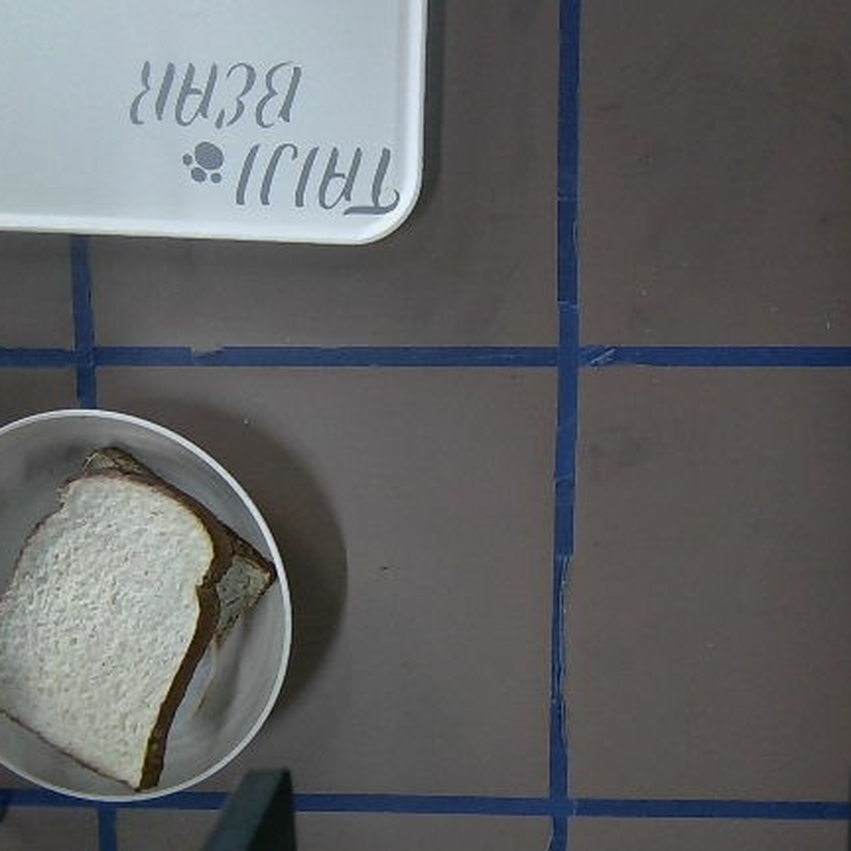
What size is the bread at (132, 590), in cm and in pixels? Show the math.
Physical size: about 15.0 cm
Edges: (48, 739), (187, 494)
Apparent size = sqrt((187 - 48)^2 + (739 - 494)^2) = 282 px
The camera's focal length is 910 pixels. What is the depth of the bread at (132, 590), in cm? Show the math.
Depth = focal length * physical size / apparent size = 910 * 15.0 / 282 = 48.4 cm
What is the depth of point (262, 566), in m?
0.461
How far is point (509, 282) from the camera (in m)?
0.453
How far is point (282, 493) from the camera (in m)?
0.468
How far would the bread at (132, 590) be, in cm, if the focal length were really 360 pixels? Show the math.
Depth = focal length * physical size / apparent size = 360 * 15.0 / 282 = 19.1 cm
